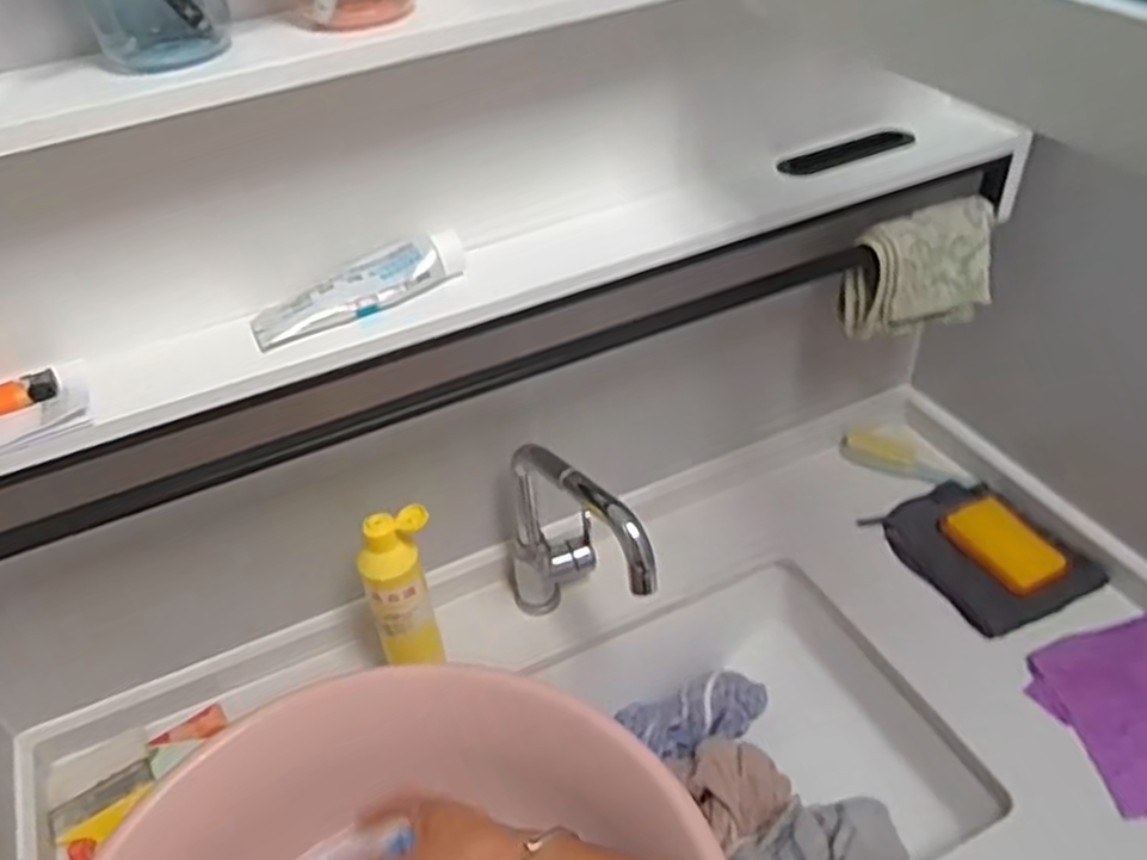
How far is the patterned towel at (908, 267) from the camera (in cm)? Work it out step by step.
Edge pixels: (841, 281), (991, 280)
Physical span ≈ 14.0 cm
Span in the image = √((991 - 841)² + (281 - 280)²) = 150 px
Focal length ≈ 910 px
Distance from the camera = focal length · physical span / span in the image = 910 · 14.0 / 150 = 84.9 cm
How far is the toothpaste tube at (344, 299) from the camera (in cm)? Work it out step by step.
Edge pixels: (253, 336), (462, 246)
Physical span ≈ 16.9 cm
Span in the image = √((462 - 253)² + (336 - 246)²) = 228 px
Distance from the camera = focal length · physical span / span in the image = 910 · 16.9 / 228 = 67.5 cm
